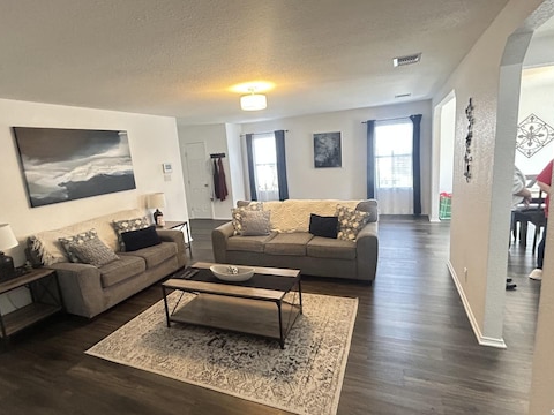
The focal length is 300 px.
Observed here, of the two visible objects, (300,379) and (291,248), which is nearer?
(300,379)

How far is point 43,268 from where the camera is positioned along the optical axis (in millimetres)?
3115

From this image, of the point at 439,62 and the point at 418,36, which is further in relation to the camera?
the point at 439,62

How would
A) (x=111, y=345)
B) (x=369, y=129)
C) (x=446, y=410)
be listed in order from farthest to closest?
(x=369, y=129), (x=111, y=345), (x=446, y=410)

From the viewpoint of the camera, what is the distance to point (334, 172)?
7.29m

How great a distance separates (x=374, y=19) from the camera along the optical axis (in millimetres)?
1855

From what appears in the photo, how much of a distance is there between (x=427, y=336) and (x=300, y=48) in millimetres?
2532

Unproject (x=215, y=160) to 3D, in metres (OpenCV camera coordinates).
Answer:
(-1.56, -1.17, 7.53)

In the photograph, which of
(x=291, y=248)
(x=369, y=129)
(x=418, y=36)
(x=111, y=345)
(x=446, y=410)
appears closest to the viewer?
(x=446, y=410)

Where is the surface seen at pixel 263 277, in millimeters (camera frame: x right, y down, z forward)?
(-136, 683, 2952)

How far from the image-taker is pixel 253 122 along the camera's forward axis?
25.5ft

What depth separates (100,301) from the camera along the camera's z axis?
10.1 ft

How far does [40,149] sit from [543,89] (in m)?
7.90

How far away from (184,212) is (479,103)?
4.85 m

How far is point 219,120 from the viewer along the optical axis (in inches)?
265

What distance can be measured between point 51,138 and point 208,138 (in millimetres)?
4233

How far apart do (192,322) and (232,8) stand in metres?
2.49

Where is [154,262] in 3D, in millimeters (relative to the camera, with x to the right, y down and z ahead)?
(-1548, 688, 3732)

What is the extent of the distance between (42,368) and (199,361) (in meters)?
1.30

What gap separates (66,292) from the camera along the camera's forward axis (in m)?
3.07

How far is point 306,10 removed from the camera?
165 cm

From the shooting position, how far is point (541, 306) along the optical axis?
4.69 feet

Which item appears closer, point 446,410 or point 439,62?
point 446,410
